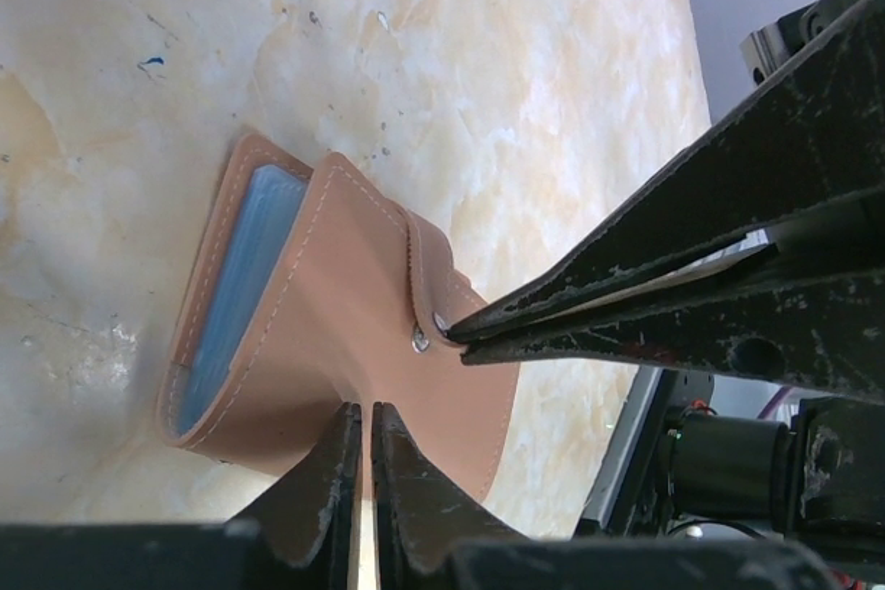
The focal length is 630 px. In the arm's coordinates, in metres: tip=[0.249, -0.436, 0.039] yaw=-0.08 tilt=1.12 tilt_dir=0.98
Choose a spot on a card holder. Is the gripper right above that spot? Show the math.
Card holder: at (315, 321)
Where the gripper would land: (292, 411)
Offset right in the picture ~ -0.015 m, ignoring height (the point only appears right of the landing spot because of the viewpoint)
Offset up in the picture ~ 0.022 m
Picture right, in the arm's axes = (cos(yaw), sin(yaw)) = (cos(-0.08), sin(-0.08)) = (0.997, -0.080)
Picture up, in the arm's axes = (-sin(yaw), cos(yaw)) = (0.080, 0.997)
Move = offset right * picture right + offset up * picture up = -0.015 * (0.997, -0.080) + 0.022 * (0.080, 0.997) = (-0.013, 0.023) m
Target = tip + move = (0.249, -0.436) + (-0.013, 0.023) = (0.236, -0.413) m
Length of the move = sqrt((-0.013)**2 + 0.023**2) = 0.026 m
Lined up (within 0.02 m)? 0.026 >= 0.02, so no
